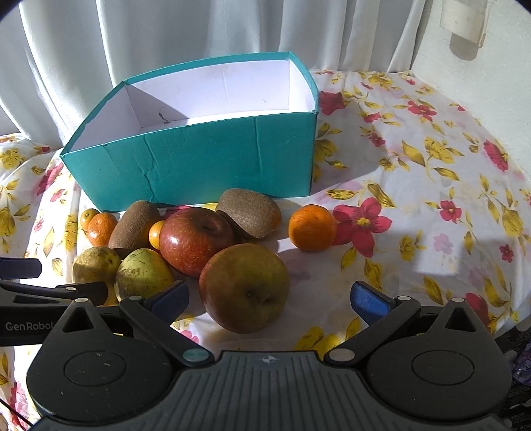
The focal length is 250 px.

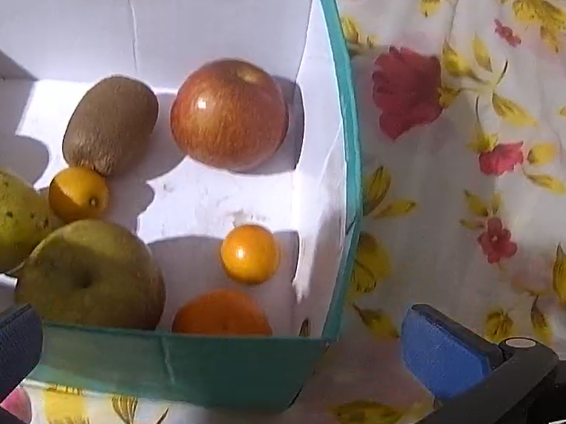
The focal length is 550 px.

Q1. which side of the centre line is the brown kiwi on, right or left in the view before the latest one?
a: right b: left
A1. b: left

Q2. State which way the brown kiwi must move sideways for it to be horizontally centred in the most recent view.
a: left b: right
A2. b: right

